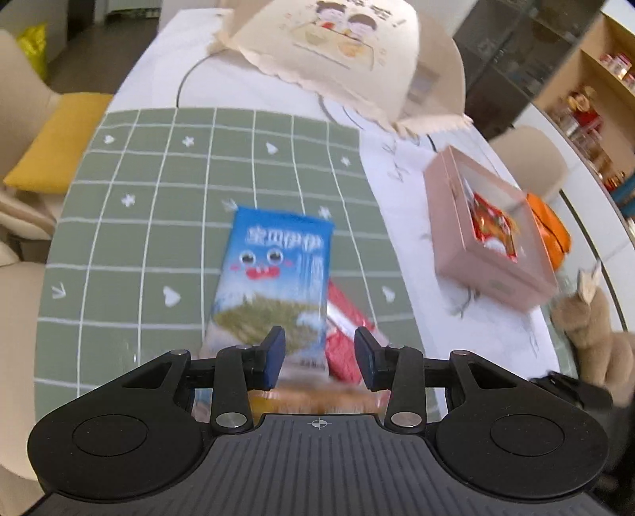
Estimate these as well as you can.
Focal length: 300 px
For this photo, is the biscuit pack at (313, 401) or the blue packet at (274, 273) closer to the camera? the biscuit pack
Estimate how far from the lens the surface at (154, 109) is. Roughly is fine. 11 in
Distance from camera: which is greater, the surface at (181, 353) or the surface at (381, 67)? the surface at (381, 67)
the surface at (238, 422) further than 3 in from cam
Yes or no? no
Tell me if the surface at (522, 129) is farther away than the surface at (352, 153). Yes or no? yes
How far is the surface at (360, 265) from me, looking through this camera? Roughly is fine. 11 in
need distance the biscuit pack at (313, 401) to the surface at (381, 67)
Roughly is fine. 20 in
